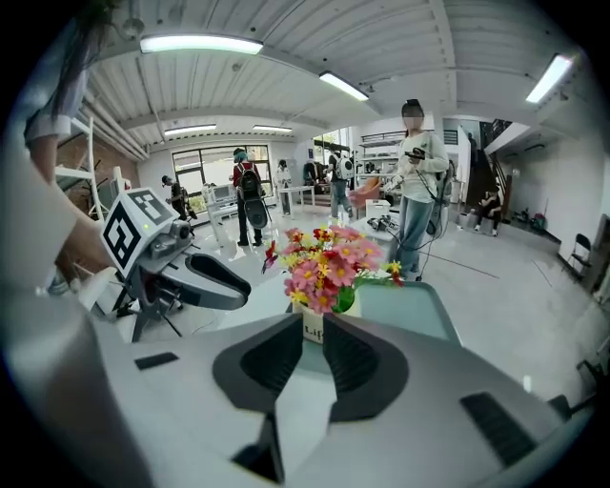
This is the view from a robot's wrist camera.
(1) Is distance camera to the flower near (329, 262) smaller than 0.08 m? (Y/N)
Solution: N
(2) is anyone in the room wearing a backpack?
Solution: Yes, more than one person is.
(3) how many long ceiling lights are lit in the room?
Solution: There are five lit ceiling lights in view.
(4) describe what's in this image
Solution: A fisheye view over dark gripper jaws at a small pot of pink, red and yellow flowers by a pale green tray, with another gripper carrying a black-and-white marker cube on the left and several people in a bright, white-ceilinged workspace behind.
